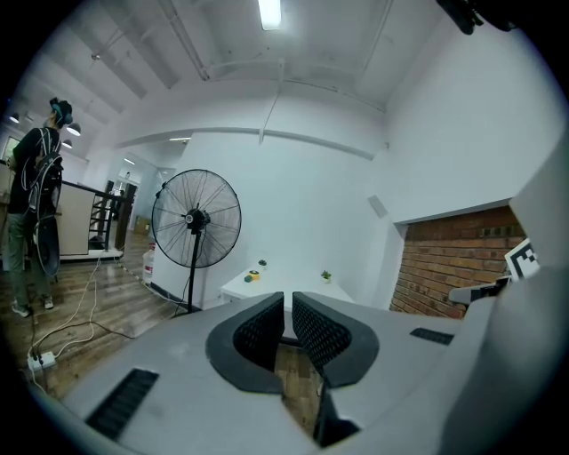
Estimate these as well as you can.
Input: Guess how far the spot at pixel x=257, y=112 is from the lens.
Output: about 1280 mm
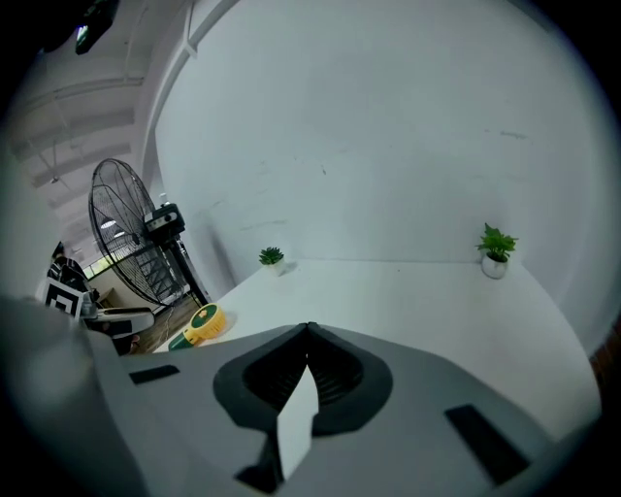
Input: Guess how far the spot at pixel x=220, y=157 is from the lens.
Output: about 497 mm
